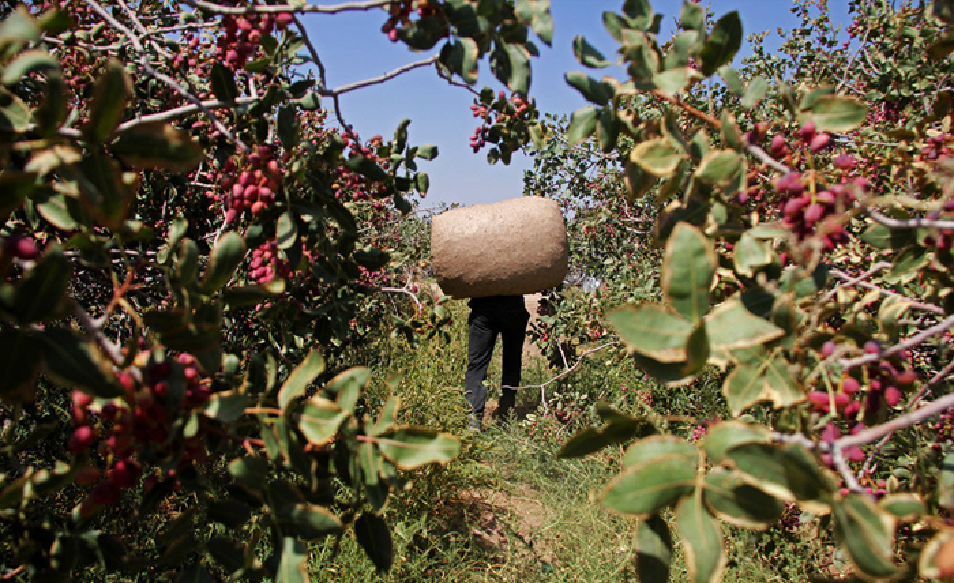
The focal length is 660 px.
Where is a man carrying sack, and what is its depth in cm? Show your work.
Location: (499, 281)
Endpoints: (480, 428), (510, 199)
Span in pixels = √((510 − 480)² + (428 − 199)²) = 231 px
True span ≈ 171.2 cm
Depth = focal length × true span ÷ span in pixels = 660 × 171.2 ÷ 231 = 489.1 cm
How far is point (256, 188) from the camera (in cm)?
172.9
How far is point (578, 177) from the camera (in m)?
5.961
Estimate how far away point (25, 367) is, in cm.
118.4
